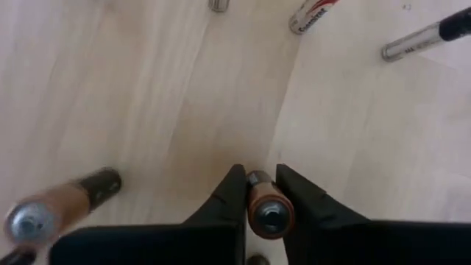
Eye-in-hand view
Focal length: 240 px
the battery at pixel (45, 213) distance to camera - 2 in.
